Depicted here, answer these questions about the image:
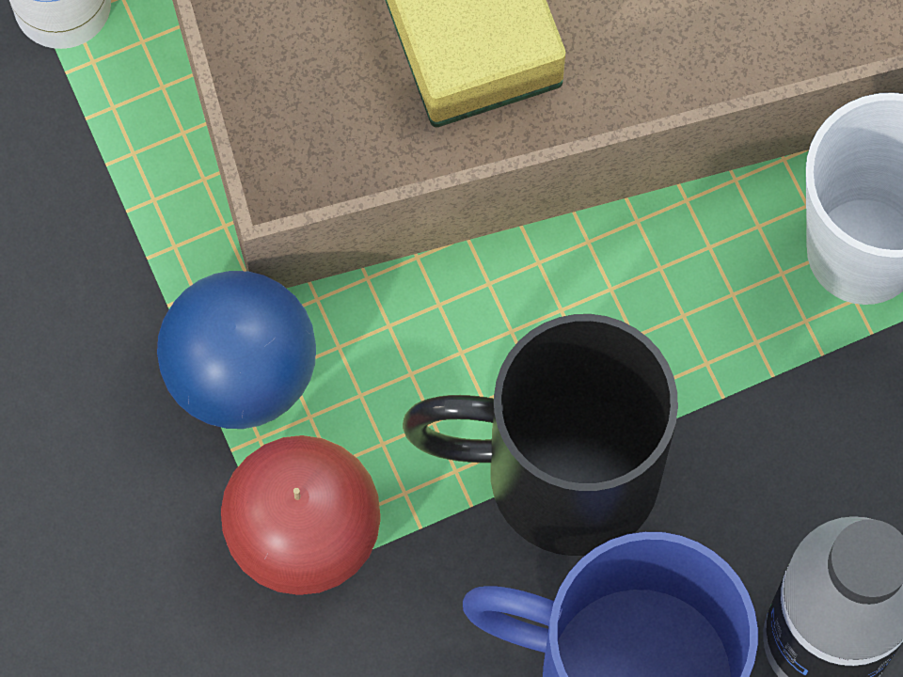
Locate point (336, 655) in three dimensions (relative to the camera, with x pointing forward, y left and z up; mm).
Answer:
(1348, 48, -133)

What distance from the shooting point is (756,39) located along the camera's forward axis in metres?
1.43

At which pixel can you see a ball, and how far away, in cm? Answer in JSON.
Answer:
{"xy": [236, 350], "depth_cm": 131.9}

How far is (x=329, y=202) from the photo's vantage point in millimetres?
1404

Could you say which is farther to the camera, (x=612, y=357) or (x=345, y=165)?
(x=345, y=165)

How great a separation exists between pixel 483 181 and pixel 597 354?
8.8 centimetres

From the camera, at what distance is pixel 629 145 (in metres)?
1.34

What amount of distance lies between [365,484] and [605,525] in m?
0.10

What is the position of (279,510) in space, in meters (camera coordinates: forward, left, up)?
(1.305, 0.070, -0.070)

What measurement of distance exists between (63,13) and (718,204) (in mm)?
296

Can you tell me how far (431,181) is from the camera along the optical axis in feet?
4.36

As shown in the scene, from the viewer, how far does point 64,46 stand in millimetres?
1426

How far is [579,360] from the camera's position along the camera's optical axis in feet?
4.35

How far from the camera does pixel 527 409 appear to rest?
1372 mm

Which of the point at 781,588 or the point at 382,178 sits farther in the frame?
the point at 382,178

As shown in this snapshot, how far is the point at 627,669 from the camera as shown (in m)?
1.34

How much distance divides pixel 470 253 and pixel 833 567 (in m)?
0.26
